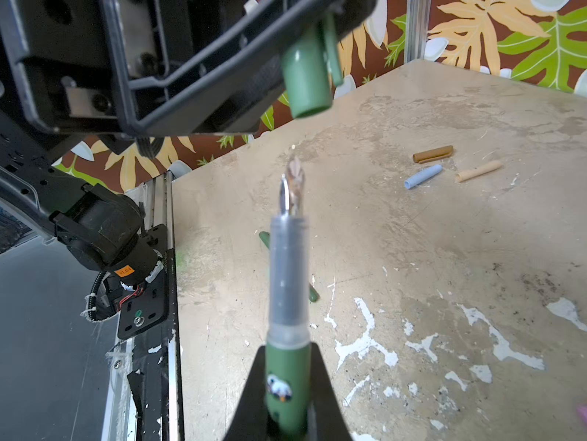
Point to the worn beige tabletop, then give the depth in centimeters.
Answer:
(464, 248), 30.1 centimeters

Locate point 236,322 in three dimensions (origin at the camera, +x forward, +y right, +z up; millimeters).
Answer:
(313, -73, -122)

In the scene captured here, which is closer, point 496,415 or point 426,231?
point 496,415

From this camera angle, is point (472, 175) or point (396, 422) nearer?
point (396, 422)

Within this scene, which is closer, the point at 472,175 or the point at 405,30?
the point at 472,175

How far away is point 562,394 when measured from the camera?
0.678 feet

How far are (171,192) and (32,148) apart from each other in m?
0.401

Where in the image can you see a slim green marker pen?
(288, 275)

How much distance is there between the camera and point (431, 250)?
1.020 ft

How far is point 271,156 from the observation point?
543 mm

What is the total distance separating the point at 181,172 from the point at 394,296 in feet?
1.855

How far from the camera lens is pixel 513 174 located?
1.158 ft

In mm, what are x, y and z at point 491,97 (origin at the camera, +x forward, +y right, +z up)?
(476, 364, 213)

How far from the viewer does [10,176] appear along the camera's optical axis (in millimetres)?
246

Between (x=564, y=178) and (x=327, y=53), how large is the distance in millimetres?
421

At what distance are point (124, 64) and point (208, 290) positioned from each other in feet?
1.045

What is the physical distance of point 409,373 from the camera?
0.780 ft

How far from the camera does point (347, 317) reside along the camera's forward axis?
0.283 m

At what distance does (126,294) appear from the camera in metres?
0.372
